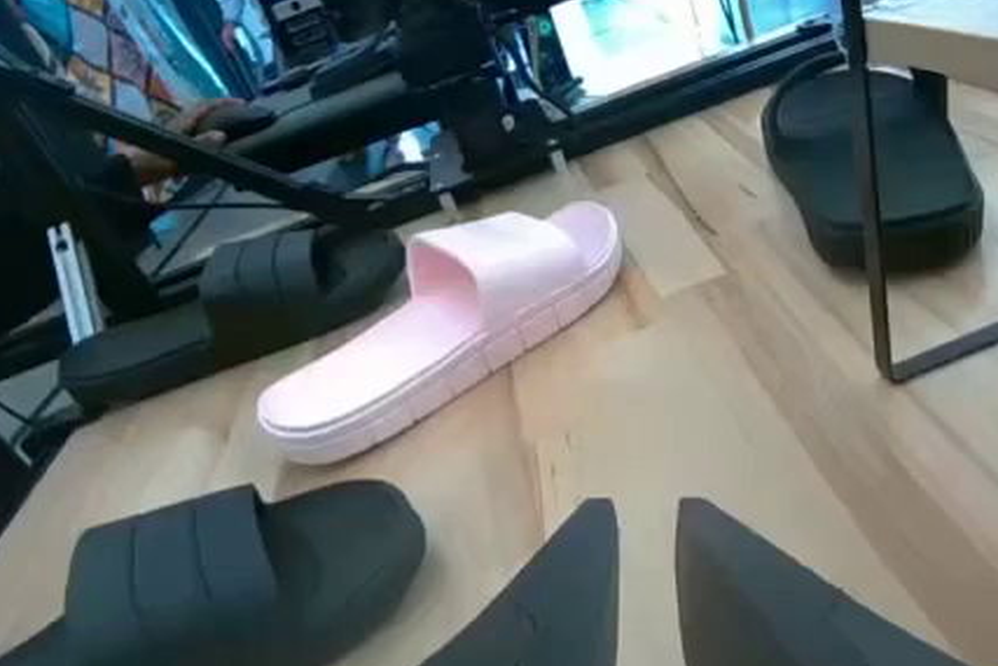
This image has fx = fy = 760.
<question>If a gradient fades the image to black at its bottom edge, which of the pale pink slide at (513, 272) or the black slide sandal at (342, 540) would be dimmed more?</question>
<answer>The black slide sandal.</answer>
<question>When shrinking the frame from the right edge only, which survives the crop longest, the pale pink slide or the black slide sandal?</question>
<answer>The black slide sandal.</answer>
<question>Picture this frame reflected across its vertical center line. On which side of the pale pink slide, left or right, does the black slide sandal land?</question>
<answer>Right.</answer>
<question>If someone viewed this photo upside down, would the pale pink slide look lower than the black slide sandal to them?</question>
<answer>Yes.</answer>
